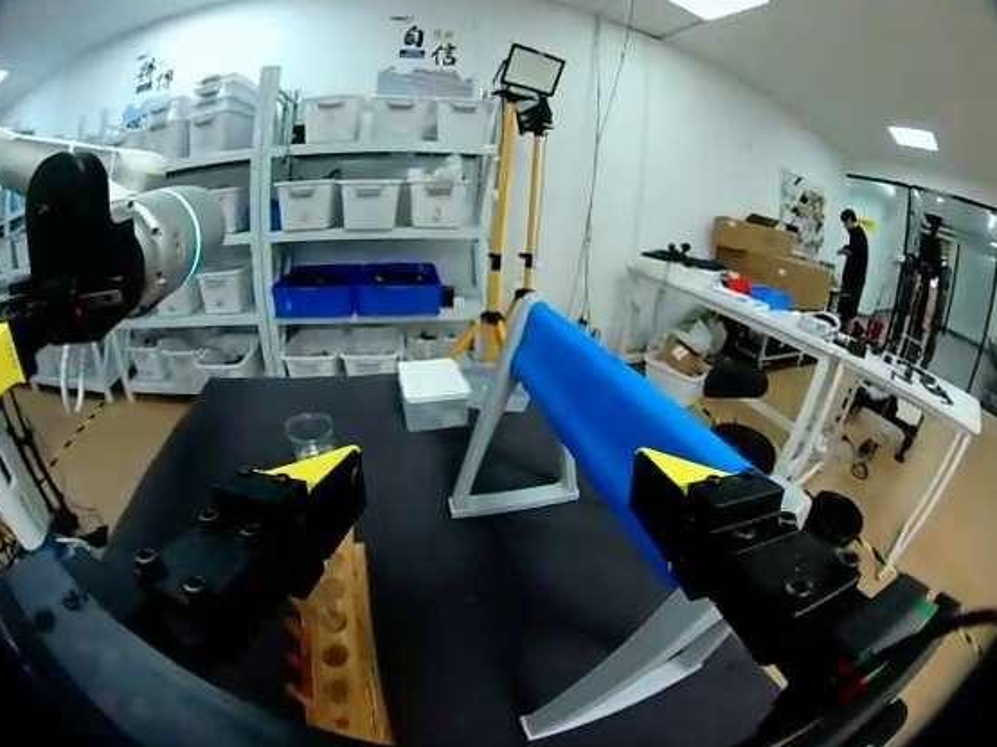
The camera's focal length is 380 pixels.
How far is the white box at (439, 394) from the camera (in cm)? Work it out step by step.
Actual size ≈ 11.2 cm
Edge pixels: (399, 397), (471, 392)
Size in the image = √((471 - 399)² + (397 - 392)²) = 72 px
Depth = focal length × actual size / size in the image = 380 × 11.2 / 72 = 59.1 cm
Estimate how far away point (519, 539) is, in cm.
38.5
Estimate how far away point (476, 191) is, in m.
2.21
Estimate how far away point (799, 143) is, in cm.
301.5
